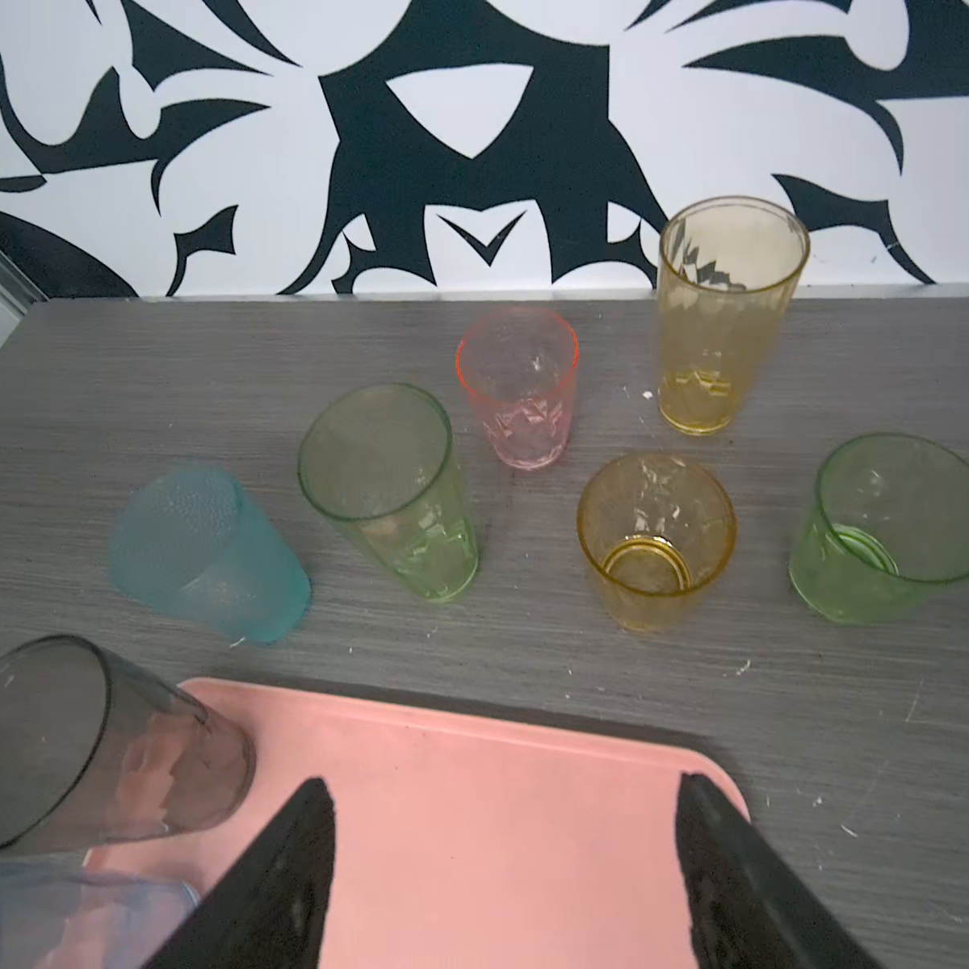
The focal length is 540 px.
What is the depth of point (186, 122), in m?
0.474
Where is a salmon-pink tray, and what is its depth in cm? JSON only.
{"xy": [505, 829], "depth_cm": 30.6}
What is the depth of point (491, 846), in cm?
30.4
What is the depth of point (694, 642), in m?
0.342
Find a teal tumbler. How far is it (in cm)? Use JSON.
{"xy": [204, 560], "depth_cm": 29.2}
